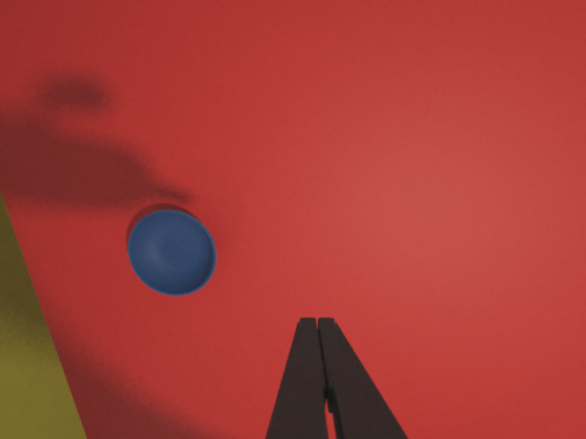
[request] Looking at the gripper, is the bowl at 172,252 off to its left or its right? Answer in a sentence.
[reply] The bowl at 172,252 lies to the gripper's left.
[request] how much left or right till im lined up with the point at 478,212
In inches, please. Answer in a sentence.
[reply] The lateral move that lines the hand up with the point at 478,212 is 8.3 inches right.
[request] What left-right shift would put the TCP in line with the point at 416,348 (inches)? Answer in a sentence.
[reply] Centering the tool tip on the point at 416,348 calls for a sideways translation of 6.0 inches right.
[request] Distance from the jaw tips to the bowl at 172,252 along the approach axis (inches)? Answer in a sentence.
[reply] Looking down the gripper's axis, the fingertips are behind the bowl at 172,252 by 8.9 inches.
[request] What lateral offset separates the point at 46,165 from the gripper's fingertips (inches)? Answer in a sentence.
[reply] Lining my fingers up with the point at 46,165 takes a sideways move of 12.5 inches left.
